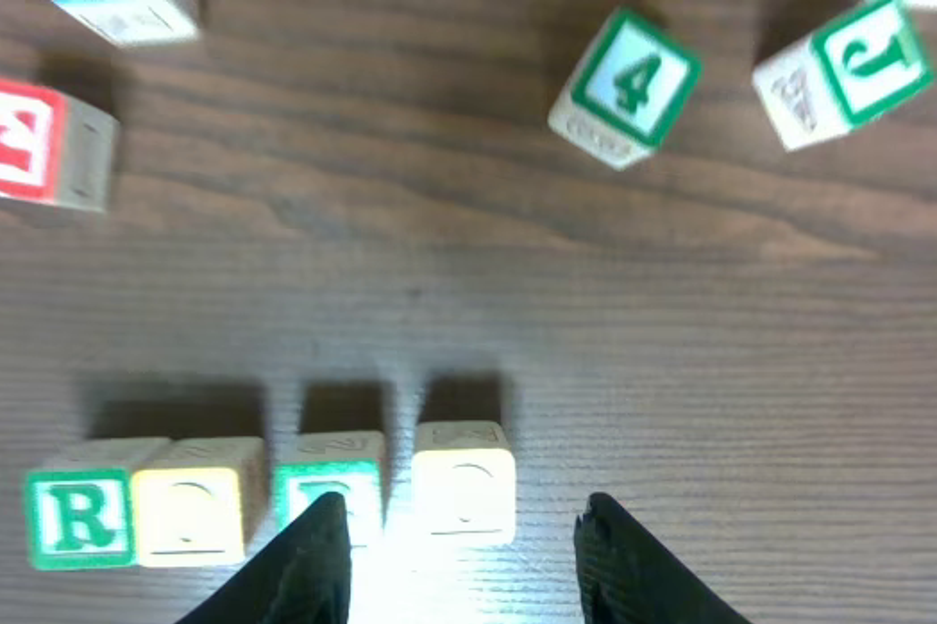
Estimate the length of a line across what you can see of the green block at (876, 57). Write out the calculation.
Physical size ≈ 2.9 cm
Opposite edges: (828, 81), (918, 38)
Size in pixels = √((918 − 828)² + (81 − 38)²) = 100 px
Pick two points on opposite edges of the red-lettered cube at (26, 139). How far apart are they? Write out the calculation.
Physical size ≈ 3.1 cm
Opposite edges: (17, 199), (36, 86)
Size in pixels = √((36 − 17)² + (199 − 86)²) = 115 px
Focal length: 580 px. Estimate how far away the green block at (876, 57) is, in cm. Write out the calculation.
Distance = focal length × physical size / size in pixels = 580 × 2.9 / 100 = 16.8 cm
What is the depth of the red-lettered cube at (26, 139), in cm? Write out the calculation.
Distance = focal length × physical size / size in pixels = 580 × 3.1 / 115 = 15.6 cm
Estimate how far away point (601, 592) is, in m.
0.079
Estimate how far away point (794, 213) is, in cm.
20.2
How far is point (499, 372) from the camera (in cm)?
20.1
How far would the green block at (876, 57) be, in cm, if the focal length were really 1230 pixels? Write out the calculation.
Distance = focal length × physical size / size in pixels = 1230 × 2.9 / 100 = 35.7 cm
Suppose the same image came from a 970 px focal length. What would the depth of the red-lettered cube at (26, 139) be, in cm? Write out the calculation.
Distance = focal length × physical size / size in pixels = 970 × 3.1 / 115 = 26.1 cm
